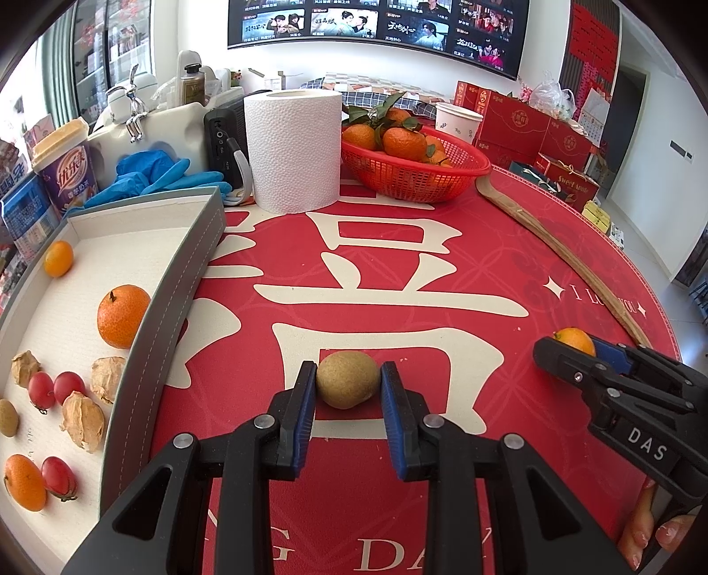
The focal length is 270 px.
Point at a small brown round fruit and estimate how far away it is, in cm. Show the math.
Pixel: (348, 376)
Opposite edges: (316, 379), (379, 379)
Apparent span = 379 − 316 = 63 px
Real span ≈ 2.6 cm
Distance = focal length × real span / apparent span = 270 × 2.6 / 63 = 11.1 cm
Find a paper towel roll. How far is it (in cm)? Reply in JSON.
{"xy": [293, 128], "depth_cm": 15.5}
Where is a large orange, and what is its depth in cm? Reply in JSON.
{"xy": [121, 310], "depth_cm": 10.4}
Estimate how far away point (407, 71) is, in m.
1.218
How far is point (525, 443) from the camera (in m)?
0.060
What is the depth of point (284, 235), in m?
0.197
